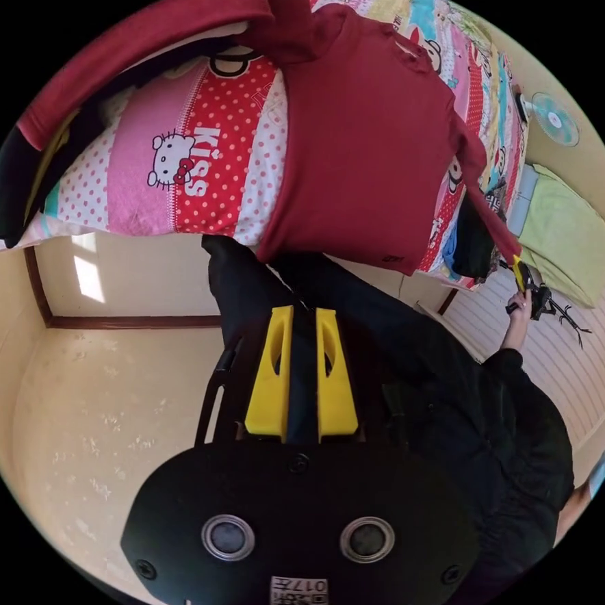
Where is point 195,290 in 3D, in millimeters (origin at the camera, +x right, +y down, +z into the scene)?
(-608, -73, 1001)

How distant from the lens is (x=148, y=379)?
2.105 ft

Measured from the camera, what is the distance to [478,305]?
6.048ft

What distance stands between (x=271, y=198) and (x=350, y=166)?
166mm

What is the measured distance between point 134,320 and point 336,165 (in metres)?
1.249

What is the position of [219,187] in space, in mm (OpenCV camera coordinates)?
(-132, -184, 261)

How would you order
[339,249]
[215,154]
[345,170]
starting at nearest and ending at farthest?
[215,154], [345,170], [339,249]

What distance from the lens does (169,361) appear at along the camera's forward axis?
77.4cm

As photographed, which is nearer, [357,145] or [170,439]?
[357,145]

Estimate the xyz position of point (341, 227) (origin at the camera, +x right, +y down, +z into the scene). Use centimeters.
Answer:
(8.2, -15.8, 38.6)

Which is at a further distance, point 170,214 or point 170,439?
point 170,439

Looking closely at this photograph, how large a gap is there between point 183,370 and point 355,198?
93.4 cm

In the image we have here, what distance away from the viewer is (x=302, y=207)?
0.327 metres

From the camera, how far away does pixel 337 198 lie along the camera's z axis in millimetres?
340

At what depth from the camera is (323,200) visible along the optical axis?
1.095 feet

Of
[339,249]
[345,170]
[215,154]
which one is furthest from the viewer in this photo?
[339,249]

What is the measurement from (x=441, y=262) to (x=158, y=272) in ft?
4.349

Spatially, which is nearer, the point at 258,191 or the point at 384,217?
the point at 258,191

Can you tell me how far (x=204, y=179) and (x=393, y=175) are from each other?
37.9 centimetres

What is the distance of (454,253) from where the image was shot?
592 millimetres

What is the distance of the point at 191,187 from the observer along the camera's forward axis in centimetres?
24.4

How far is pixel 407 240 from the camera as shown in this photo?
47.6cm

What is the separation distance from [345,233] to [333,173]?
5.13 inches
